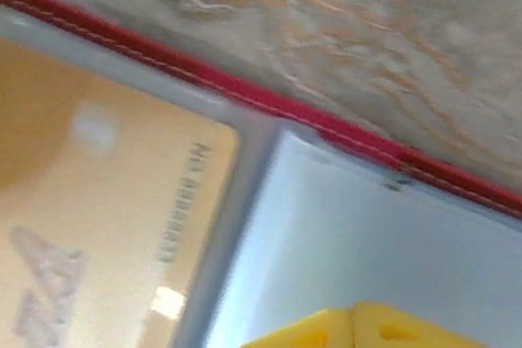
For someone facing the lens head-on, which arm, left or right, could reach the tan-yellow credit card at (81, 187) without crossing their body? right
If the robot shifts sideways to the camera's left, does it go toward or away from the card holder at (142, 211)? toward
